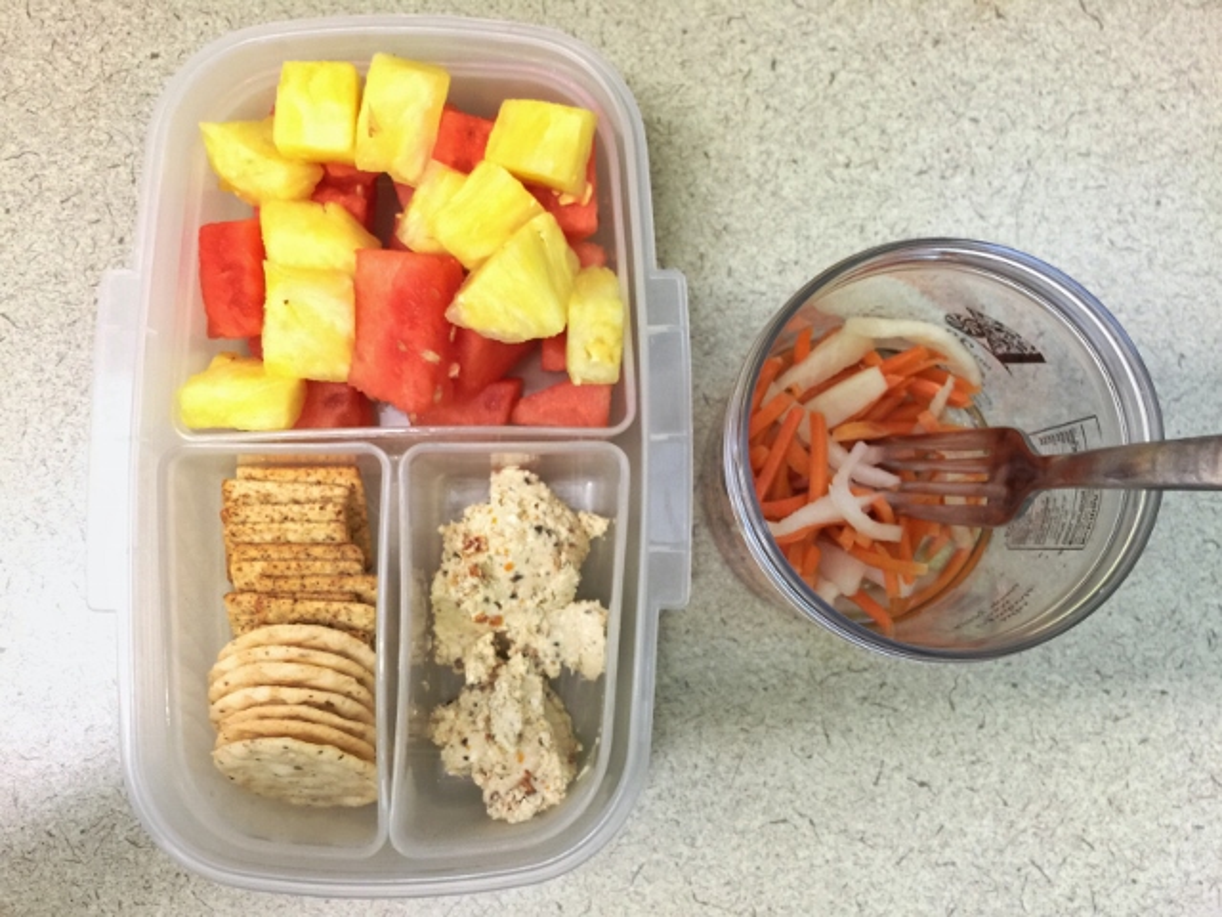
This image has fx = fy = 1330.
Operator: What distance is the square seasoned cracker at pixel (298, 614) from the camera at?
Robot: 14 in.
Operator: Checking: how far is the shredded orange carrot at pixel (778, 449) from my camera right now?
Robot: 14 in.
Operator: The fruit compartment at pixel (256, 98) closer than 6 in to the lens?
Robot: No.
